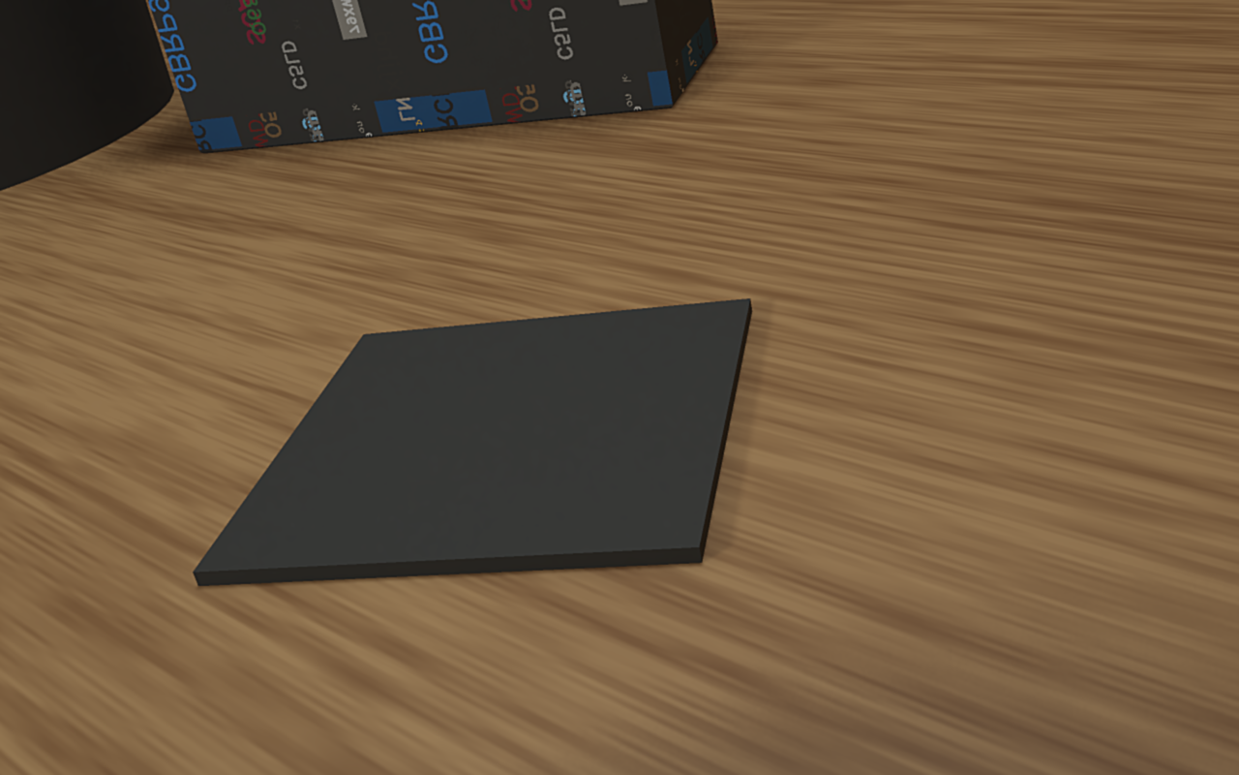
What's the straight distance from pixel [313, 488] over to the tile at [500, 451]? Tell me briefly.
Around 1.3 inches, point to point.
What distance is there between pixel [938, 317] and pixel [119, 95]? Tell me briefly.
Roughly 14.0 inches in a straight line.
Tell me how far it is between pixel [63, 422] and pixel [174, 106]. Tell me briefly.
10.7 inches
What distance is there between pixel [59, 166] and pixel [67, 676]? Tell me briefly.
It's about 12.5 inches.
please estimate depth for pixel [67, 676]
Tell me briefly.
Around 8.3 inches.
